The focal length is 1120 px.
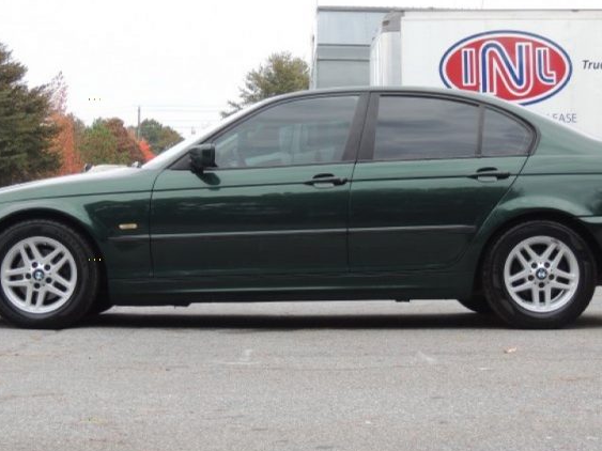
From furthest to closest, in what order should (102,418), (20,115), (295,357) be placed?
(20,115)
(295,357)
(102,418)

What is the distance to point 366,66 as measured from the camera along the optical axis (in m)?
27.6

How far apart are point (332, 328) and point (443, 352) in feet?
4.20

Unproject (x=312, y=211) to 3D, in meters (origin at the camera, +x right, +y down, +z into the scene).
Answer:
(0.07, -0.09, 6.95)

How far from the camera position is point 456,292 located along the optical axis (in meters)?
7.02

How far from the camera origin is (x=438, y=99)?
7270 millimetres

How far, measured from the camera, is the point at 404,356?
599 centimetres

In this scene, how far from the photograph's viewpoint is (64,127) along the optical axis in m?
70.4

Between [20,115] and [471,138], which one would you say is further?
[20,115]

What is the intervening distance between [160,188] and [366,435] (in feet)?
10.6

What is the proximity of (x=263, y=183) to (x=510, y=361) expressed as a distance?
2043 millimetres

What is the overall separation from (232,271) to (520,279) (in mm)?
1787

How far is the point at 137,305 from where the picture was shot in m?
7.13

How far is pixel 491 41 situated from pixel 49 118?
55.2 m

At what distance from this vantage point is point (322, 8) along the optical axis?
92.6 ft

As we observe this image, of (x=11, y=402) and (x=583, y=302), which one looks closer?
(x=11, y=402)

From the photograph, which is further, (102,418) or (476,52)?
(476,52)

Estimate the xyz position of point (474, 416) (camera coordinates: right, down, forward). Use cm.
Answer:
(69, 76, 450)

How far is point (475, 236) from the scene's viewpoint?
274 inches

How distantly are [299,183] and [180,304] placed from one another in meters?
1.10

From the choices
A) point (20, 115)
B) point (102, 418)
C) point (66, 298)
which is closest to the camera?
point (102, 418)

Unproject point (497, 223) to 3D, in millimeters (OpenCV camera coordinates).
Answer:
(1218, -10, 6941)

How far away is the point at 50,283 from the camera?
7.10 metres
